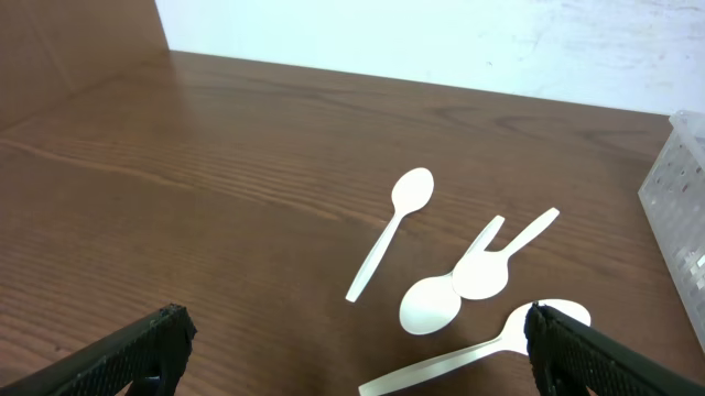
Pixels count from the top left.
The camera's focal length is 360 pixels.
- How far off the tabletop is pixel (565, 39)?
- ~0.088 m
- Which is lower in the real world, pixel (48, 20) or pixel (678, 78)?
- Pixel (678, 78)
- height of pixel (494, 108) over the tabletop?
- ~0.000 m
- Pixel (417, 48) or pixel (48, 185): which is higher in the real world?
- Pixel (417, 48)
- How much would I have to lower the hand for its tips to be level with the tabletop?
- ~0.148 m
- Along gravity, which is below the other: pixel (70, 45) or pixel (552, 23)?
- Pixel (70, 45)
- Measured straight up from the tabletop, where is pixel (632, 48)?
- ~0.086 m
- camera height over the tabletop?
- ~0.235 m
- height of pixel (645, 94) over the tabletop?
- ~0.025 m
